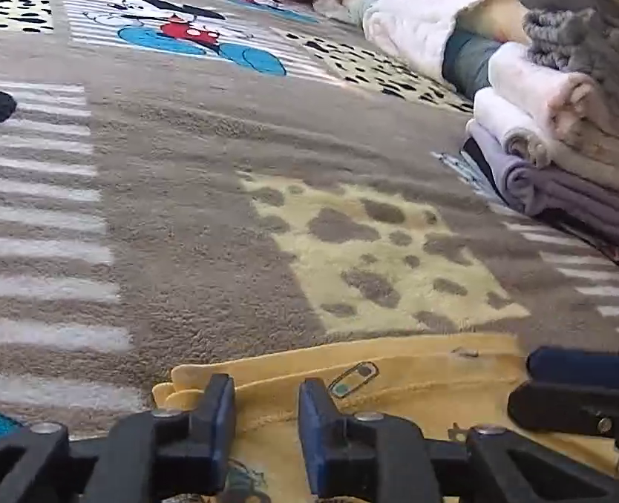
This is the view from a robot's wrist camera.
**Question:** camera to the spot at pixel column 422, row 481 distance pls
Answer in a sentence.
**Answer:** The camera is separated from the spot at pixel column 422, row 481 by 79 mm.

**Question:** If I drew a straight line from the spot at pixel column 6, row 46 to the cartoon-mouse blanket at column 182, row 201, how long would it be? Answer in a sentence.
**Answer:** As the crow flies, the spot at pixel column 6, row 46 to the cartoon-mouse blanket at column 182, row 201 is 263 mm.

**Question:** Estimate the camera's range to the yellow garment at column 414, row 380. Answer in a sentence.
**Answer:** The yellow garment at column 414, row 380 has a depth from the camera of 185 mm.

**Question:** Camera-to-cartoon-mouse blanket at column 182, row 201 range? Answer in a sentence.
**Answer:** Seen from the camera, the cartoon-mouse blanket at column 182, row 201 lies at a depth of 266 mm.

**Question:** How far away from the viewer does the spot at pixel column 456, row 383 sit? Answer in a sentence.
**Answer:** The distance from the camera to the spot at pixel column 456, row 383 is 191 mm.

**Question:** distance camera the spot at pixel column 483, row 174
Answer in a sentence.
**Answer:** The spot at pixel column 483, row 174 sits 513 mm from the camera.

